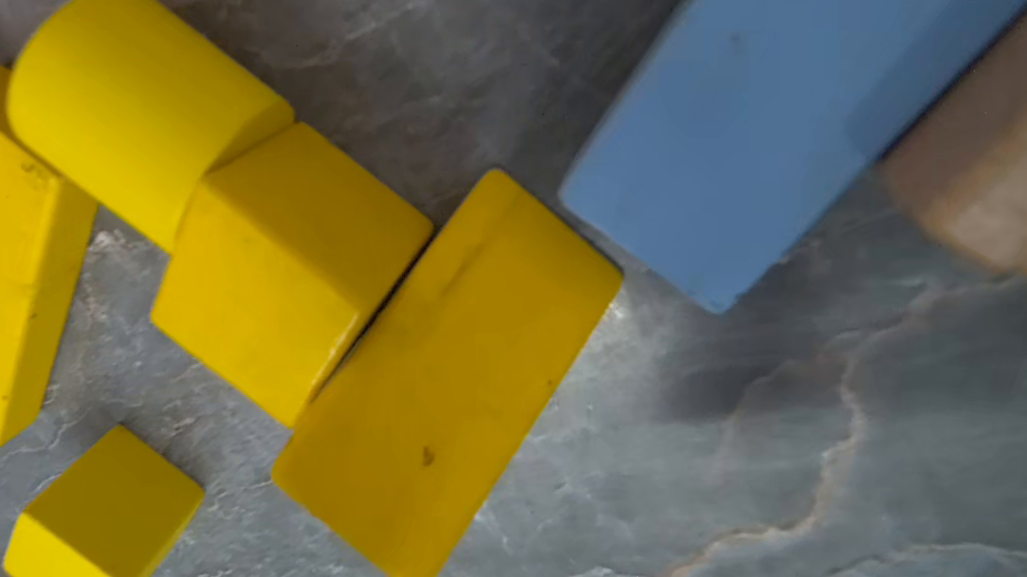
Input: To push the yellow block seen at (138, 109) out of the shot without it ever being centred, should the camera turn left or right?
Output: right
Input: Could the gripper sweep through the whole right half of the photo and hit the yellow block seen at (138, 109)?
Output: no
